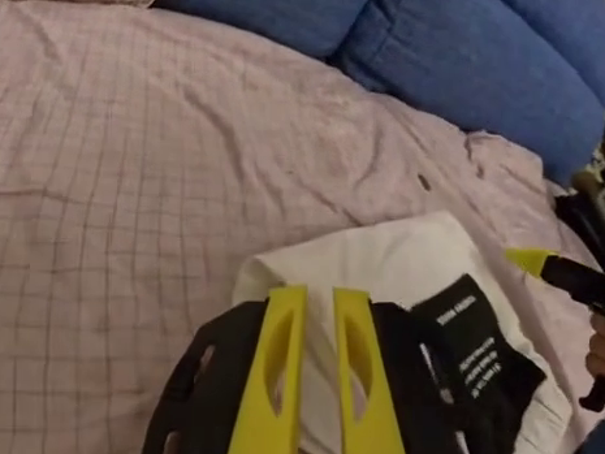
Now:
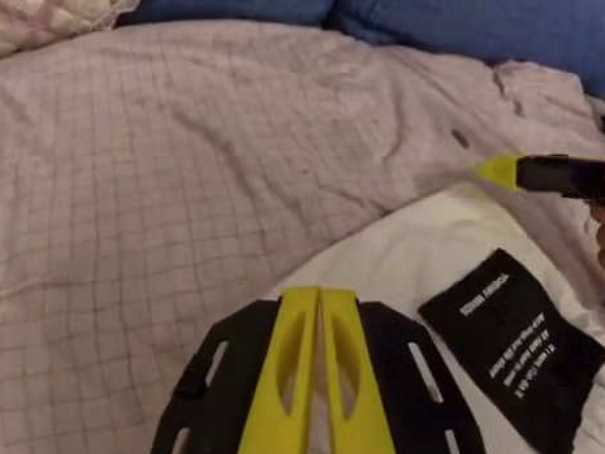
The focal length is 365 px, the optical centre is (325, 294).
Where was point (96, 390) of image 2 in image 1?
[70, 293]
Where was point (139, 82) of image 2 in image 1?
[162, 59]
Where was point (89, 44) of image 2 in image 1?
[124, 14]
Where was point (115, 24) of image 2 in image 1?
[151, 4]
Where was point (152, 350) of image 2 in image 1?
[131, 273]
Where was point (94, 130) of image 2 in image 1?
[115, 85]
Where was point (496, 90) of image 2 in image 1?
[464, 152]
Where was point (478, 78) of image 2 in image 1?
[450, 139]
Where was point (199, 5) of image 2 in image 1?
[228, 11]
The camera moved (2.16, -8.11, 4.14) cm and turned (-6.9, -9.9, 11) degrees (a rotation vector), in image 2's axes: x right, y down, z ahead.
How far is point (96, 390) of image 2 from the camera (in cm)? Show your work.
Same point in image 1: (70, 293)
Lens distortion: too large to triangulate
Depth by eye ≈ 27.5 cm
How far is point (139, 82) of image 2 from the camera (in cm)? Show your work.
Same point in image 1: (162, 59)
Lens distortion: too large to triangulate
Depth by eye ≈ 47.8 cm
